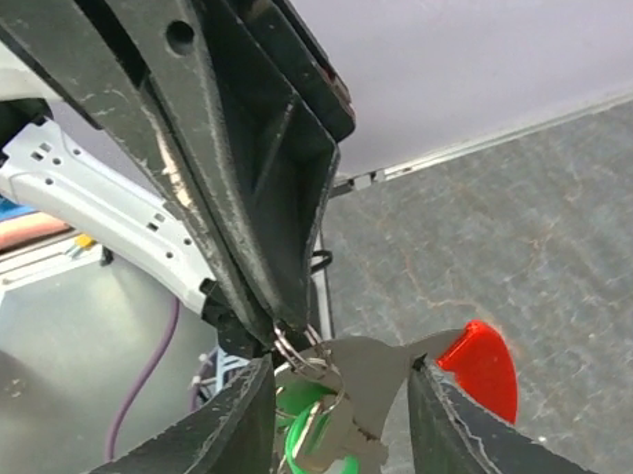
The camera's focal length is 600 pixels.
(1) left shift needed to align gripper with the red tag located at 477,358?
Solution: No
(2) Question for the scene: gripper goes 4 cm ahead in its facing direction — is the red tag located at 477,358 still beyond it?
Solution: No
